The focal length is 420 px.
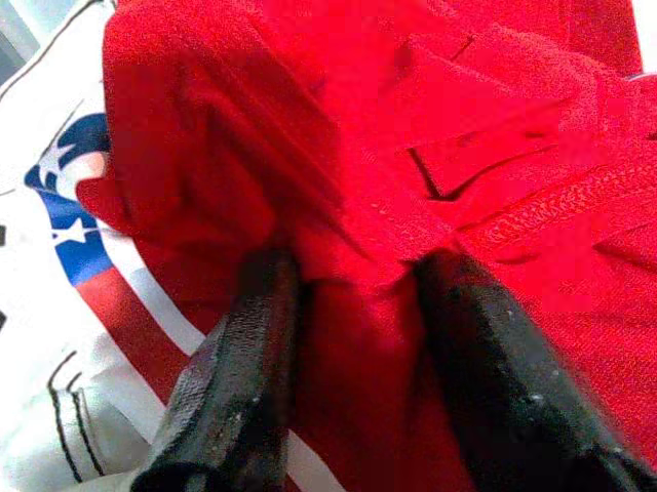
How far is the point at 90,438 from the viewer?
98 millimetres

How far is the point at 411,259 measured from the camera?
8.9 cm

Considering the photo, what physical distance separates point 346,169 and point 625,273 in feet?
0.246

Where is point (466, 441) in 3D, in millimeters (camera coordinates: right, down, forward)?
(24, 35, 71)

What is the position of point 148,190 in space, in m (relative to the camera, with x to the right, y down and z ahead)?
(-0.044, -0.012, 0.099)

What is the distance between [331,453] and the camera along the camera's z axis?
8.2 cm

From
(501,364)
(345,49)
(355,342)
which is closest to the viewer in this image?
(501,364)

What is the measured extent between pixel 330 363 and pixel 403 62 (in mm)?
74

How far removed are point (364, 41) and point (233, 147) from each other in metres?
0.045

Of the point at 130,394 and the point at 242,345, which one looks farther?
the point at 130,394

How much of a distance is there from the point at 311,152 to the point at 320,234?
1.8 centimetres

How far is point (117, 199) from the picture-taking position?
0.103 metres

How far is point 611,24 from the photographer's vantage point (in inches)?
5.08

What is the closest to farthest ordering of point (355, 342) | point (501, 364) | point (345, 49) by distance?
1. point (501, 364)
2. point (355, 342)
3. point (345, 49)

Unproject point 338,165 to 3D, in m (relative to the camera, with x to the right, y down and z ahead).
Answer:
(0.002, -0.016, 0.088)

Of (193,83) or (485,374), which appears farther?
(193,83)

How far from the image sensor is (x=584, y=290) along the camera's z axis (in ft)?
0.327

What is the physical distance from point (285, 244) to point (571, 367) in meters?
0.059

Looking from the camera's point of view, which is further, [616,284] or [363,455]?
[616,284]

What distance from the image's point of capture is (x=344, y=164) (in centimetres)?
8.8

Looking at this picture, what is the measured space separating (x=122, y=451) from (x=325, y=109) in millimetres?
93

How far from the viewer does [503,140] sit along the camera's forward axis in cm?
10.2

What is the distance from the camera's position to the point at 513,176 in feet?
0.333
